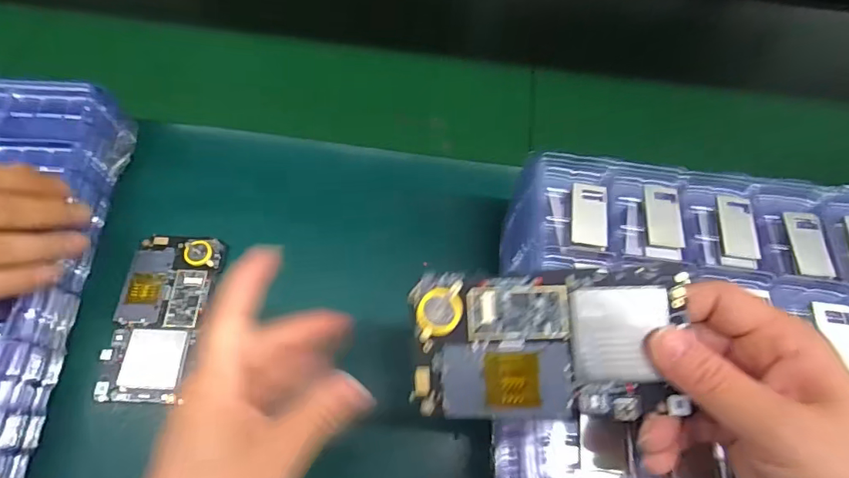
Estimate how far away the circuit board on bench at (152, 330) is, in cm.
36.2
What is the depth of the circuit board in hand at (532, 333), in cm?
22.2
